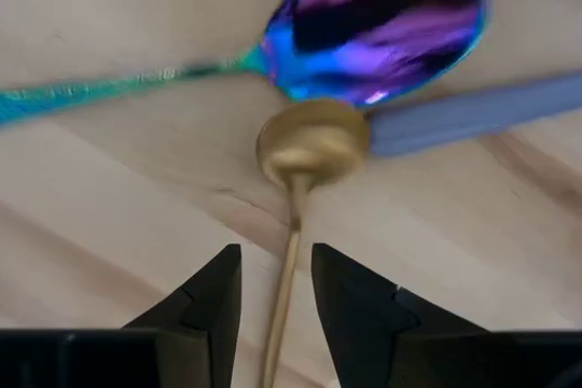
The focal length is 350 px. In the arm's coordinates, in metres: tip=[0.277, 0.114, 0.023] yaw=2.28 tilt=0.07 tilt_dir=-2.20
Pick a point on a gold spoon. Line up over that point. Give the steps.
Gold spoon: pixel (300, 184)
Spot straight below the gripper: (276, 217)
Gap right in the image ≈ 0.008 m
Gap up in the image ≈ 0.017 m
Image right, in the arm's axes = (cos(yaw), sin(yaw)) = (cos(2.28), sin(2.28)) = (-0.651, 0.759)
Image up, in the arm's axes = (-sin(yaw), cos(yaw)) = (-0.759, -0.651)
Move = gap right * image right + gap up * image up = 0.008 * (-0.651, 0.759) + 0.017 * (-0.759, -0.651) = (-0.018, -0.005) m
Goal = tip + move = (0.277, 0.114) + (-0.018, -0.005) = (0.259, 0.109) m
Distance to move = sqrt((-0.018)^2 + (-0.005)^2) = 0.019 m
Lined up before the move (within 0.02 m)? 0.019 < 0.02, so yes
